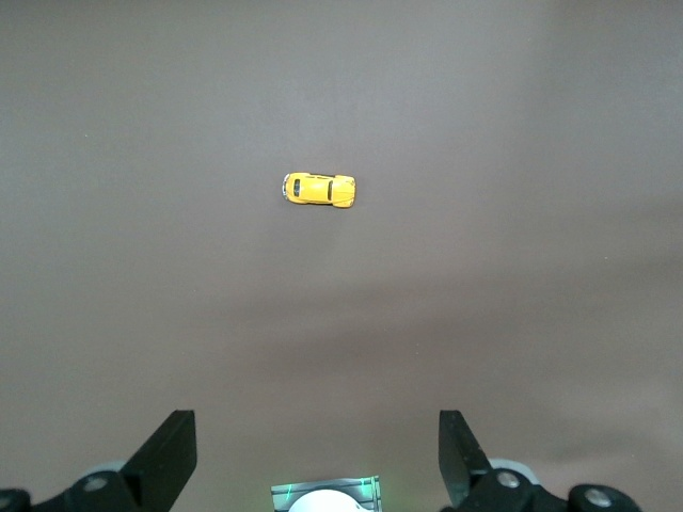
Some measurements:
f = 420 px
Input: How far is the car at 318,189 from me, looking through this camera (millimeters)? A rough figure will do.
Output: 623 mm
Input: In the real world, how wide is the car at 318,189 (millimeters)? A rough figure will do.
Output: 43 mm
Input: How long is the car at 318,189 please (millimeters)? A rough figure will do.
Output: 110 mm
